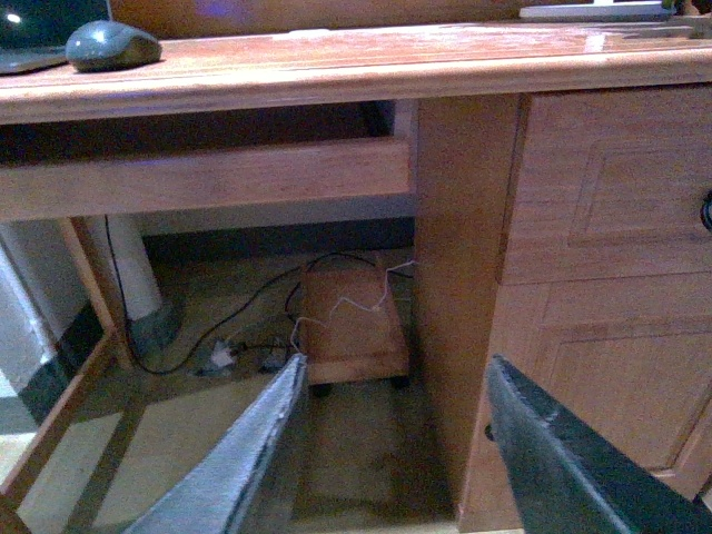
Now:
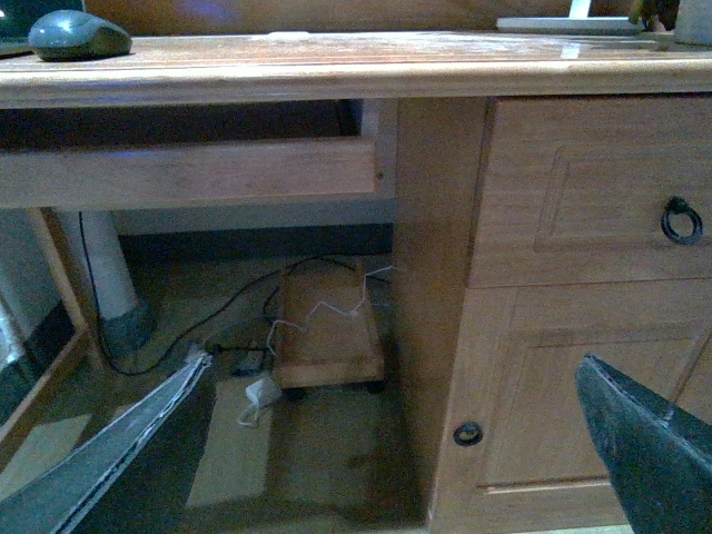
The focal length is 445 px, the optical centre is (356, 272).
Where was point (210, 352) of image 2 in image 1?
[235, 349]
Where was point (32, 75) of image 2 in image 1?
[72, 88]
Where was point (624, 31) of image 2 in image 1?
[655, 17]
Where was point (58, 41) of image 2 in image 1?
[93, 53]
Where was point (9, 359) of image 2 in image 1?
[42, 361]
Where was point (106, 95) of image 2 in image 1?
[143, 105]
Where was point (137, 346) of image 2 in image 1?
[163, 345]
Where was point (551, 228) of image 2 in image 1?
[585, 223]
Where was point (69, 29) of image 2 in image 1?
[103, 40]
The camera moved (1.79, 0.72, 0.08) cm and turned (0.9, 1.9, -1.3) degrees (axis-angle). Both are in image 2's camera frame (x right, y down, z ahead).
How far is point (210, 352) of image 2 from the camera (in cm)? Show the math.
Same point in image 1: (235, 349)
Lens distortion: small
With the camera's turn undone = (235, 349) rotated by (-0.9, -1.9, 1.3) degrees = (217, 354)
Shift in x = 217 - 210 = 7 px, too small to triangulate
Estimated depth ≈ 117.6 cm
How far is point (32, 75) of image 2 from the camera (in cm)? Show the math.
Same point in image 1: (72, 88)
Lens distortion: small
With the camera's turn undone = (72, 88) rotated by (-0.9, -1.9, 1.3) degrees = (57, 86)
Shift in x = 57 - 32 = 25 px
Pixels from centre = 57 - 356 = -299 px
Depth = (focal length * move right - pixels from centre * move ahead) / shift = (445 * 1.79 - (-299) * 0.08) / 25 = (796.55 - (-23.92)) / 25 = 820.47 / 25 = 32.8 cm
